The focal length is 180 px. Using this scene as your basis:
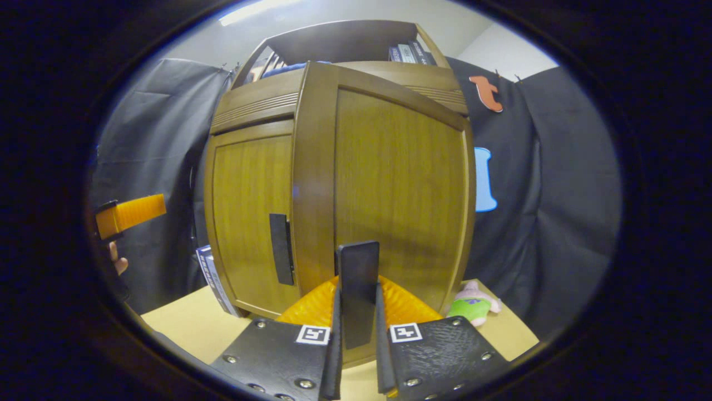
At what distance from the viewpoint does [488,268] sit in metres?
0.66

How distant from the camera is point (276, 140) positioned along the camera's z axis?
27.5 cm

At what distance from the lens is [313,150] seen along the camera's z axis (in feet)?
0.45

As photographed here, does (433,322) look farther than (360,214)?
No

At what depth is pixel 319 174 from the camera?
14.1 centimetres

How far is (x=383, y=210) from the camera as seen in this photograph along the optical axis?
0.18m

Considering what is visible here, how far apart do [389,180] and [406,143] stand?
55 mm

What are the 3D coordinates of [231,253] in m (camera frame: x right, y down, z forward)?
(-0.280, 0.123, 0.305)

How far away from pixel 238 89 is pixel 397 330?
21.04 inches

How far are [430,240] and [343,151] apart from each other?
17.5 centimetres

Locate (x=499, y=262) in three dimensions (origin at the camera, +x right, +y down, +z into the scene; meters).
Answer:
(0.729, 0.338, 0.649)

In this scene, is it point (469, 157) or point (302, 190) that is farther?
point (469, 157)

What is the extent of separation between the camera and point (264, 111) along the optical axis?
26.6 cm

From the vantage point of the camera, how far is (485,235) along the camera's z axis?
0.64m

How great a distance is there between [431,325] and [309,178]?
14.2cm

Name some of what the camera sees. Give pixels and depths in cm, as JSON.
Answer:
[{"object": "small plush toy", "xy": [473, 305], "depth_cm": 36.2}]

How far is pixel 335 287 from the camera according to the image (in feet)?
0.40

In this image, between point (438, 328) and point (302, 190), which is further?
point (302, 190)
